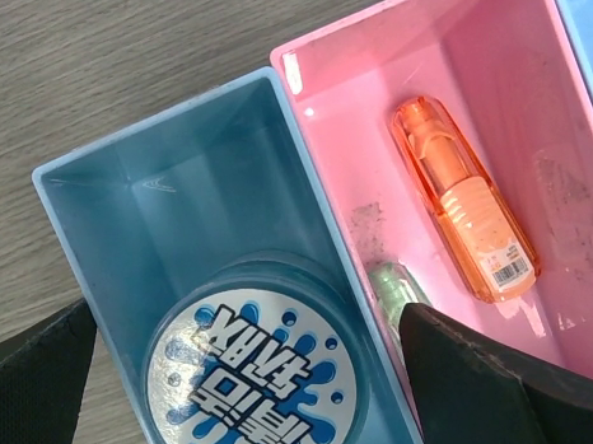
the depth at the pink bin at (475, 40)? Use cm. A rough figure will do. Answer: ~18 cm.
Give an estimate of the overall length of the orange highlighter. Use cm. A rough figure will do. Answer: ~9 cm.
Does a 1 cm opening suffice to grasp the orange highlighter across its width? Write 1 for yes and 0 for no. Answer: 0
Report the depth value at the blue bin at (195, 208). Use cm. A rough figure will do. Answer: ~20 cm.
